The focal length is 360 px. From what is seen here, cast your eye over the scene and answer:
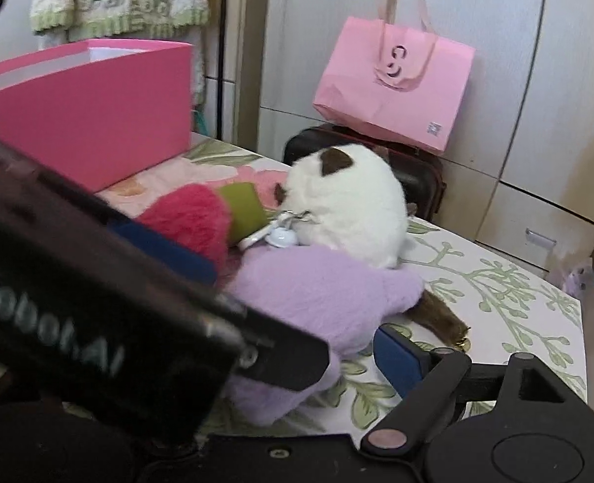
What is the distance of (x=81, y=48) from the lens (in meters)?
0.361

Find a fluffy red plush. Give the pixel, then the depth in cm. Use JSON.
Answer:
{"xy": [194, 217], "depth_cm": 18.4}

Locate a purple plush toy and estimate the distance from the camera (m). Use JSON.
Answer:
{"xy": [322, 291], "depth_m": 0.145}

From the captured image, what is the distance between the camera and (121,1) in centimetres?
77.7

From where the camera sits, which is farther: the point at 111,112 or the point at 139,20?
the point at 139,20

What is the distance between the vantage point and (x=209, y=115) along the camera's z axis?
1.282m

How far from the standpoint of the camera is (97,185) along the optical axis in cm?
27.1

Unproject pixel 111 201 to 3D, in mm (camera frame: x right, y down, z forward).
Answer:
(-147, -33, 267)

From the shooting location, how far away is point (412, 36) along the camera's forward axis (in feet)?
2.292

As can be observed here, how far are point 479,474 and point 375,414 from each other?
0.392ft

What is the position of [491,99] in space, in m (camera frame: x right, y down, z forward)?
(0.464, -0.338, 0.742)

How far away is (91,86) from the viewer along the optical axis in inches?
8.87

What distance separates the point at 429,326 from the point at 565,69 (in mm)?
817

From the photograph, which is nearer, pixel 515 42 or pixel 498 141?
pixel 515 42

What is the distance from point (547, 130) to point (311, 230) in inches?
32.33

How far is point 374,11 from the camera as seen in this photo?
76.2 cm

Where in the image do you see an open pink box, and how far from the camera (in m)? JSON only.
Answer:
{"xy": [85, 118], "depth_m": 0.234}

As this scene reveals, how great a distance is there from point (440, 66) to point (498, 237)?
0.483m

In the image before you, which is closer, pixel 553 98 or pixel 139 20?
pixel 553 98

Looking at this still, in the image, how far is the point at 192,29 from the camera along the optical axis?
104.5 cm
